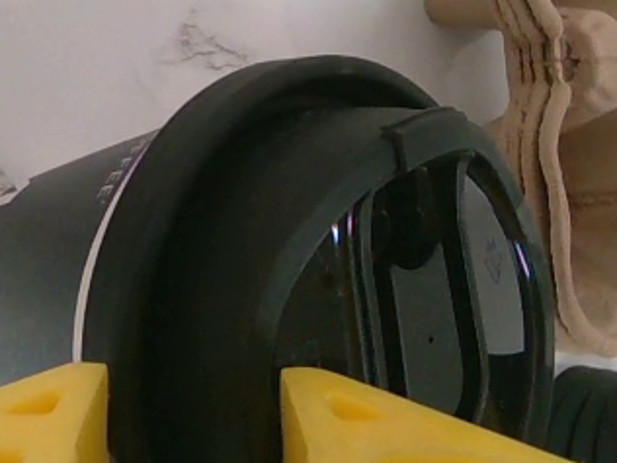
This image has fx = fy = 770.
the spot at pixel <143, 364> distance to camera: 9.4 cm
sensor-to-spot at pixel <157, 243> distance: 9.4 cm
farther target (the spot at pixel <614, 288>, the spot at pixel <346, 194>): the spot at pixel <614, 288>
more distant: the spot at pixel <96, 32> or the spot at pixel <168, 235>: the spot at pixel <96, 32>
